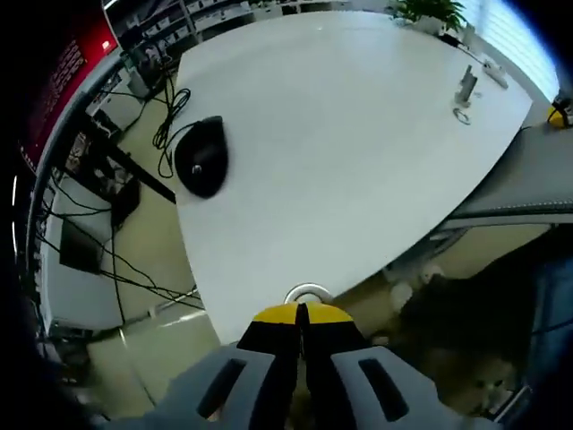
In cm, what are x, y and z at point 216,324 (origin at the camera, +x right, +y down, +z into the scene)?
(-7.6, 9.9, 14.3)

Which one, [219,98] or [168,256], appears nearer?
[219,98]

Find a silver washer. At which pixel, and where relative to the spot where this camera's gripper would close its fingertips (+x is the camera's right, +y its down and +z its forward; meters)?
(308, 293), offset (0.009, 0.001, -0.003)

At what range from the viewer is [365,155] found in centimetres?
18.0

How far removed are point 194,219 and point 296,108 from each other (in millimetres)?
185

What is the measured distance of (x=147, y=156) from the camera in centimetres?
145.7

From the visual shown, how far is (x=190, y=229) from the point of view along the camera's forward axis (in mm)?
179

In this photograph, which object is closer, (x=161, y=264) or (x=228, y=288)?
(x=228, y=288)

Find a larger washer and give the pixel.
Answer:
(461, 116)

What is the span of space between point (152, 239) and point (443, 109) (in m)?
1.63

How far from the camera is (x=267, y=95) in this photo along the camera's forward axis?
0.783ft

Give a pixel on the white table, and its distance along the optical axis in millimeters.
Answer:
[339,135], 193 millimeters

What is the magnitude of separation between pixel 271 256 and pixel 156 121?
2.76m

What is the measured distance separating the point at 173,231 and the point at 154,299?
1.678ft

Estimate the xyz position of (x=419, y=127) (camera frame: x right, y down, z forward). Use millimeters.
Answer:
(156, -116, 186)

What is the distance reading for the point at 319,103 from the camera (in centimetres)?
21.7

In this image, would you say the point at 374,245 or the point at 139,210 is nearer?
the point at 374,245

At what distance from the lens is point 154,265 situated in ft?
3.32

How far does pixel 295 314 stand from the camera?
0.09 m

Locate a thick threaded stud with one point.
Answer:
(466,86)

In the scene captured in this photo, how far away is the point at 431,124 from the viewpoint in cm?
18.6
